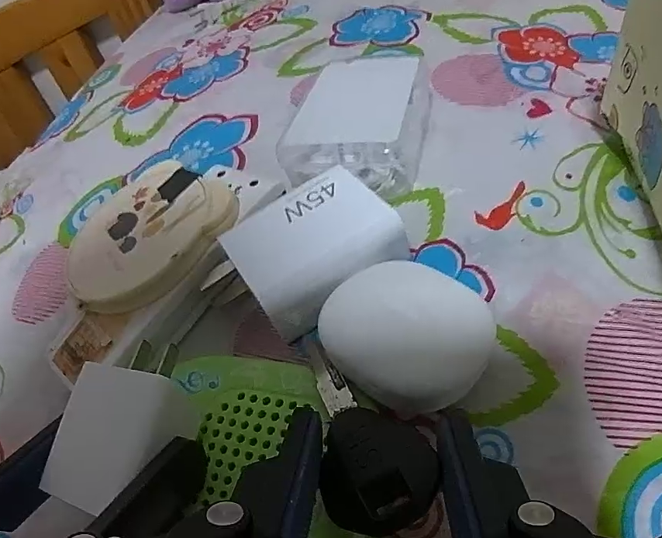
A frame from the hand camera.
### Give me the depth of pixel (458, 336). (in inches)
approximately 5.2 in

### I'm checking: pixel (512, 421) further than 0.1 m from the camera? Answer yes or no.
yes

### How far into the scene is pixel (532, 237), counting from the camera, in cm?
approximately 17.1 cm

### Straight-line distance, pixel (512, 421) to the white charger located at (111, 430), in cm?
approximately 12.0 cm

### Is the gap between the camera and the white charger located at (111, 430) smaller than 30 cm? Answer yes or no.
yes

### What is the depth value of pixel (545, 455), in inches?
approximately 4.8 in

